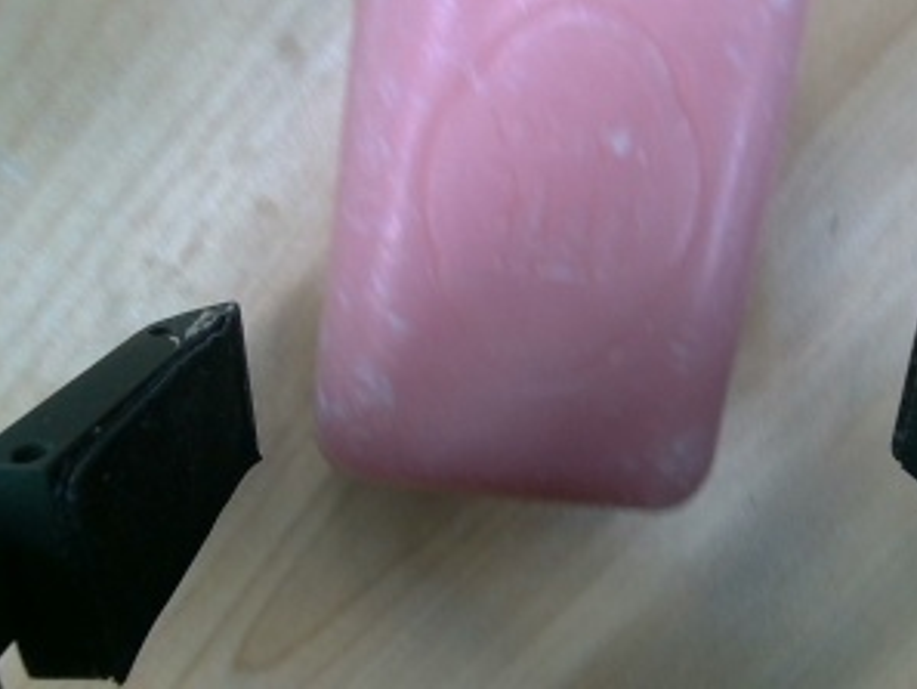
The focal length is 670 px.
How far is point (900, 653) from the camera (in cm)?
12.5
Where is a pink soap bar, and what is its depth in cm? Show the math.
Position in the image: (572, 72)
Endpoints: (342, 186), (756, 234)
Apparent size = √((756 − 342)² + (234 − 186)²) = 417 px
Physical size ≈ 4.9 cm
Depth = focal length × physical size / apparent size = 670 × 4.9 / 417 = 7.9 cm
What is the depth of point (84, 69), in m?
0.097
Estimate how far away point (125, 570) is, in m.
0.064
